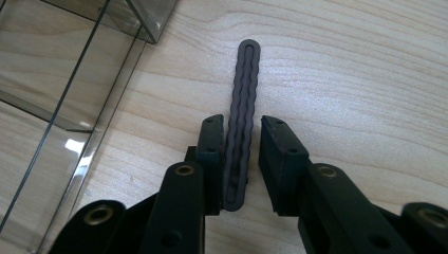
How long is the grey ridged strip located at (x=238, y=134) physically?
I'd say 8.3 centimetres.

